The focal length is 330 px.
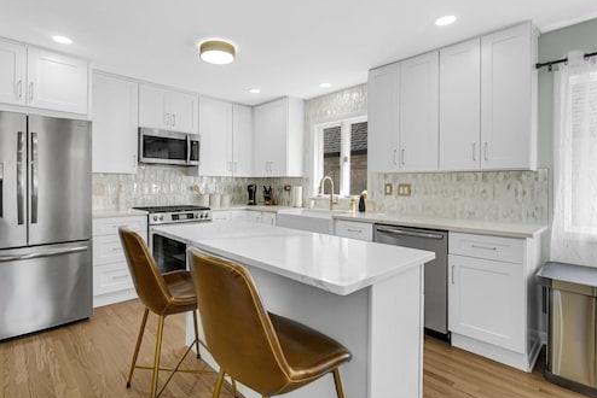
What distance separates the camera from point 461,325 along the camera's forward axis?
8.65 ft

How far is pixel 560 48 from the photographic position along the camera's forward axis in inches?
104

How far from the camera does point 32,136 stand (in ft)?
8.02

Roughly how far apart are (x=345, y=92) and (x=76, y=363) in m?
3.80

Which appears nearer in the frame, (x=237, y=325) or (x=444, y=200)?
(x=237, y=325)

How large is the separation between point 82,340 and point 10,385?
1.95ft

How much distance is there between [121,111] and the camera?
11.5 ft

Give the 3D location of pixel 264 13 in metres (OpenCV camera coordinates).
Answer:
(-0.25, -1.32, 2.27)

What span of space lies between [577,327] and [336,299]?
1766 mm

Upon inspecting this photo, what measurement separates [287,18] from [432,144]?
1657 millimetres

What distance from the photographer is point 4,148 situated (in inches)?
91.3

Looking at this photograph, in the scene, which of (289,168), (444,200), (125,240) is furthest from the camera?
(289,168)

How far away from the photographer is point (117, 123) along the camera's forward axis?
3.48 meters

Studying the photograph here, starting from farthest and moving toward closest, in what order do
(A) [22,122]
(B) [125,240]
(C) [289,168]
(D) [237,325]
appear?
(C) [289,168], (A) [22,122], (B) [125,240], (D) [237,325]

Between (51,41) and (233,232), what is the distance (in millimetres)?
2314

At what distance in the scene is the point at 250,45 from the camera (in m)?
2.79

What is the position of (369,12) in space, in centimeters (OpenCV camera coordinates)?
(48, -130, 230)

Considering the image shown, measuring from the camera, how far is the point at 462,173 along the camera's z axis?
125 inches

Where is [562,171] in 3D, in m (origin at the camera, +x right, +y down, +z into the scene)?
(1.88, -0.20, 2.55)

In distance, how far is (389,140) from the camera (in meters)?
3.32

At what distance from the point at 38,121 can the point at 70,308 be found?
1602mm

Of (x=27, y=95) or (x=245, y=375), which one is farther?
(x=27, y=95)
